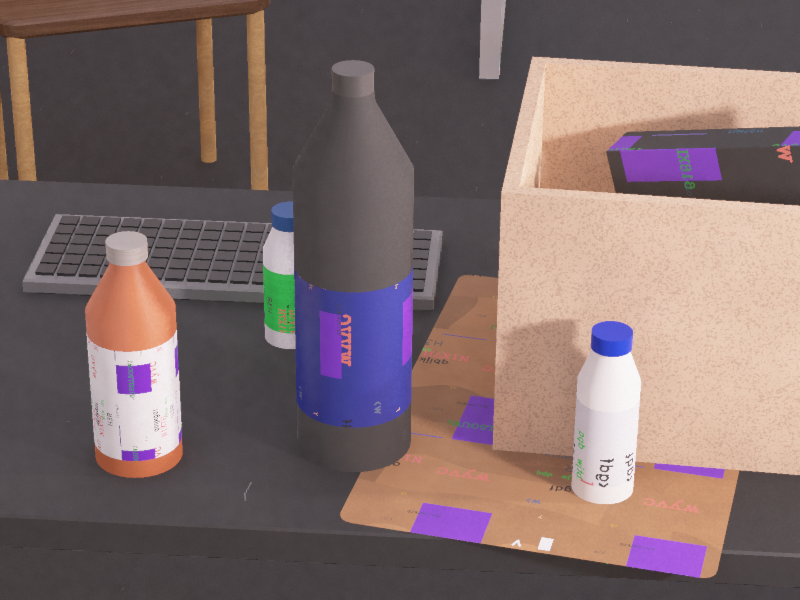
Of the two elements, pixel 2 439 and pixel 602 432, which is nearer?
pixel 602 432

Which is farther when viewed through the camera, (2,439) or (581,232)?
(2,439)

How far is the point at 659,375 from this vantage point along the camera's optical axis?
62.53 inches

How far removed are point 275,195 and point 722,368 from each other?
595mm

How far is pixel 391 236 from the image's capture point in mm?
1526

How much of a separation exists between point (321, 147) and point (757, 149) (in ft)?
1.170

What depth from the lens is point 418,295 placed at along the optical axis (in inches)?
71.95

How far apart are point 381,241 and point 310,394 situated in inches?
5.66

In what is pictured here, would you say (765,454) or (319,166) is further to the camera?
(765,454)

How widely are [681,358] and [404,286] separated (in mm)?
213

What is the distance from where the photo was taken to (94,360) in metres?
1.567

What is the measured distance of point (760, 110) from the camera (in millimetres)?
1742

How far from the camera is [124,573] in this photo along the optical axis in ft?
9.126

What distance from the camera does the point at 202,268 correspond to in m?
1.861

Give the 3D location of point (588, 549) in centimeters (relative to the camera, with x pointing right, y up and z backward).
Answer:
(13.5, -17.9, -152.6)

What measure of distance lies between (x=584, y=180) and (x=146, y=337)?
439 mm

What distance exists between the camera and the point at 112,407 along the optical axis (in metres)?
1.576

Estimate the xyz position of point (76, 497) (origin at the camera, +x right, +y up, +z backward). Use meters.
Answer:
(-0.240, -0.147, -1.579)

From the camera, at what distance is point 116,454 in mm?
1595

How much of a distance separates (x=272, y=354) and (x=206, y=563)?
1.091 metres

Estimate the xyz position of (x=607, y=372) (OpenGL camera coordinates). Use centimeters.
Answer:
(14.9, -5.2, -152.9)
